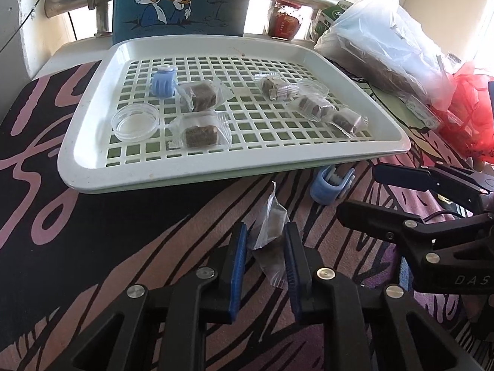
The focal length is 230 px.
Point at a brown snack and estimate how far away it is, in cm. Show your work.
Pixel: (198, 137)
Endpoints: (183, 138), (218, 134)
Apparent span = √((218 - 183)² + (138 - 134)²) = 35 px
Physical span ≈ 2.5 cm
Depth = focal length · physical span / apparent span = 230 · 2.5 / 35 = 16.4 cm
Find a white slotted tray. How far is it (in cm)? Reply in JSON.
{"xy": [273, 139], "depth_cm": 19.5}
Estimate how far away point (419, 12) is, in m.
1.523
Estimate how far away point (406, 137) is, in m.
0.219
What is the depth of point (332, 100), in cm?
27.8
